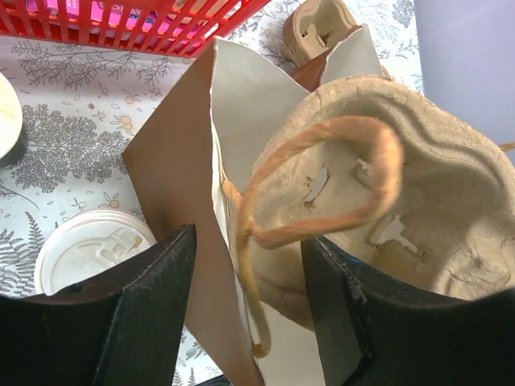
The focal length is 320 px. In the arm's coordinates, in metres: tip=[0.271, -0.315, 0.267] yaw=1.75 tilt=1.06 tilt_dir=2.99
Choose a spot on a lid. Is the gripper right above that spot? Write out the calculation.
Lid: pixel (95, 240)
Spot straight below the gripper: (144, 228)
Error right in the picture ≈ -0.057 m
Error up in the picture ≈ -0.008 m
Picture right, in the arm's axes = (cos(yaw), sin(yaw)) = (cos(1.75), sin(1.75)) = (-0.178, 0.984)
Picture up, in the arm's axes = (-sin(yaw), cos(yaw)) = (-0.984, -0.178)
Move = error right × picture right + error up × picture up = -0.057 × (-0.178, 0.984) + (-0.008) × (-0.984, -0.178) = (0.018, -0.055) m
Goal = tip + move = (0.271, -0.315) + (0.018, -0.055) = (0.289, -0.370) m
Length of the move = √(0.018² + (-0.055)²) = 0.058 m
Lined up (within 0.02 m)? 0.058 ≥ 0.02, so no
